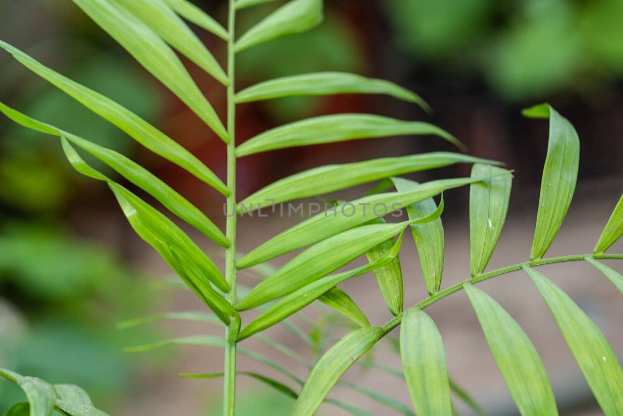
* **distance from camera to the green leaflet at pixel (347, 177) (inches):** 15.6
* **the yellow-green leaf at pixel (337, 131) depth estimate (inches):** 16.6
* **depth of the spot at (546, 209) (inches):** 14.0
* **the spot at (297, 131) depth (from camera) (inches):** 16.6
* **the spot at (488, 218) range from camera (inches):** 14.2
